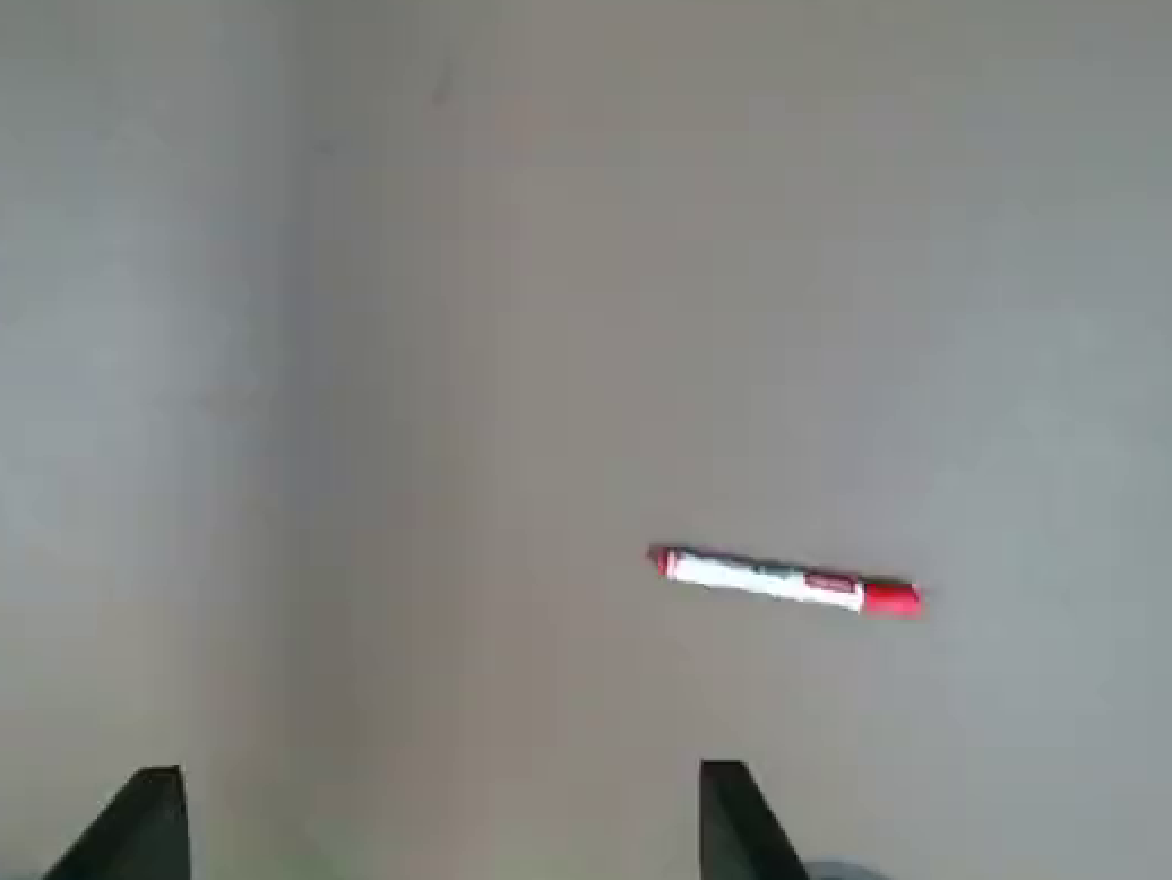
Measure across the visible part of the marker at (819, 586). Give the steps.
Real span ~ 15.0 cm
Opposite edges: (651, 560), (919, 603)
Span in the image = sqrt((919 - 651)**2 + (603 - 560)**2) = 271 px
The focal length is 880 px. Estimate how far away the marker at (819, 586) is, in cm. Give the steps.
Distance from the camera = focal length * real span / span in the image = 880 * 15.0 / 271 = 48.7 cm
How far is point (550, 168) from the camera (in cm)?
46.2
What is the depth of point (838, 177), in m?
0.439
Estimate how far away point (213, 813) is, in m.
0.629
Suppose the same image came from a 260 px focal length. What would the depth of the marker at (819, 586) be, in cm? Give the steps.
Distance from the camera = focal length * real span / span in the image = 260 * 15.0 / 271 = 14.4 cm
